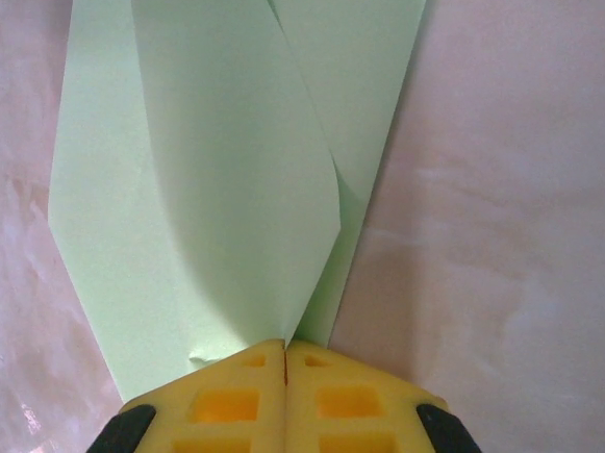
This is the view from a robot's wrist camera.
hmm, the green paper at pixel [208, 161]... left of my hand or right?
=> Left.
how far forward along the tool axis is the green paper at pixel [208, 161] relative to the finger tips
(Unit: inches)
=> 0.9 inches.
